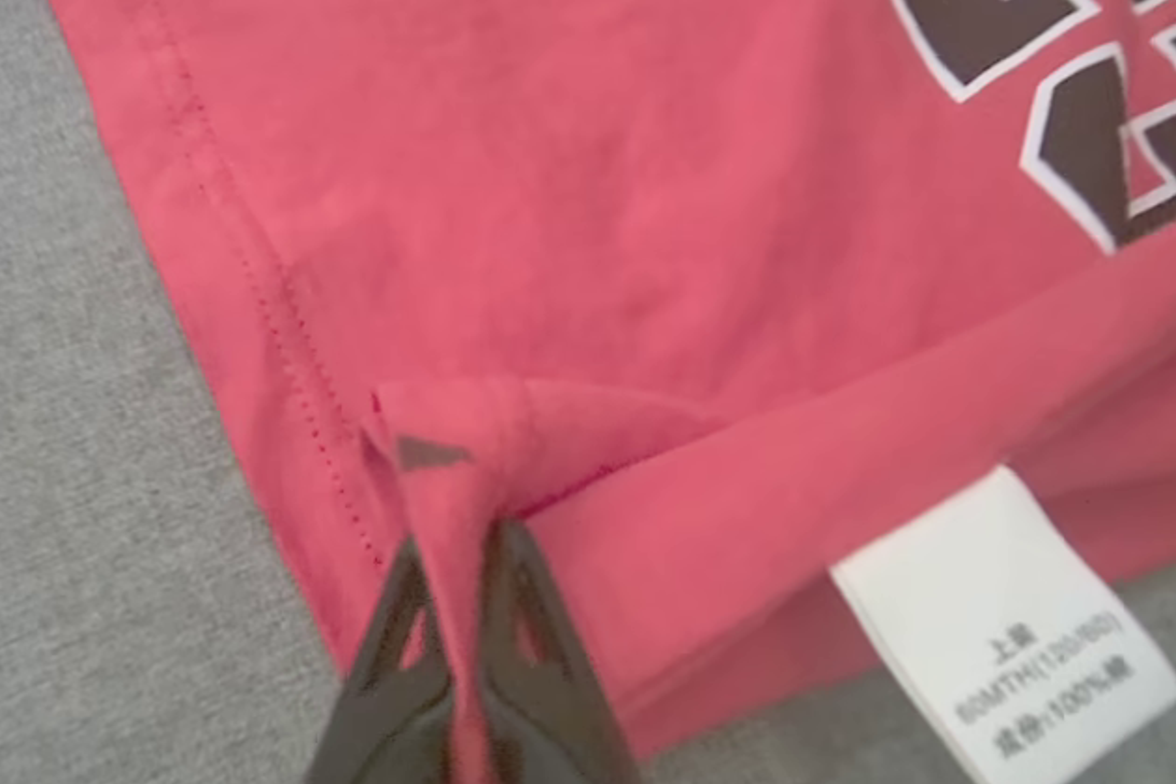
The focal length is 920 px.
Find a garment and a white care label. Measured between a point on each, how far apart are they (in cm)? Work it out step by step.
Garment: at (777, 137), depth ≈ 15.1 cm
White care label: at (1035, 674), depth ≈ 9.9 cm
Gap in the image plane ≈ 7.9 cm
Depth gap = 15.1 − 9.9 = 5.2 cm
Straight-line distance = √(gap in the image plane² + depth gap²) = √(7.9² + 5.2²) = 9.5 cm
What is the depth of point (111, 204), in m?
0.149
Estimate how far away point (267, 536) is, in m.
0.132
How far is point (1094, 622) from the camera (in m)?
0.100
